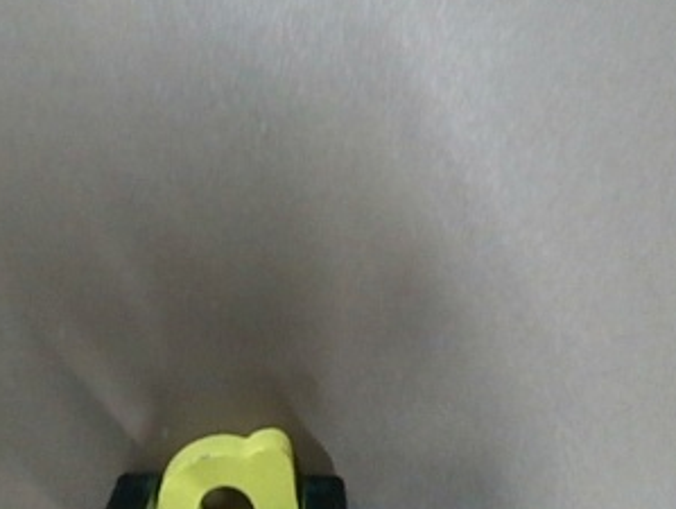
What's the camera depth reading for the spot at pixel [410, 191] (inches)? Roughly is fine. Format: JSON
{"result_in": 6}

Quick one: depth of the spot at pixel [41, 132] (inches)? Roughly is fine. Format: JSON
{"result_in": 6}

Estimate the distance between the camera and the spot at pixel [539, 55]. Use inches. Roughly is fine. Format: JSON
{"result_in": 6}

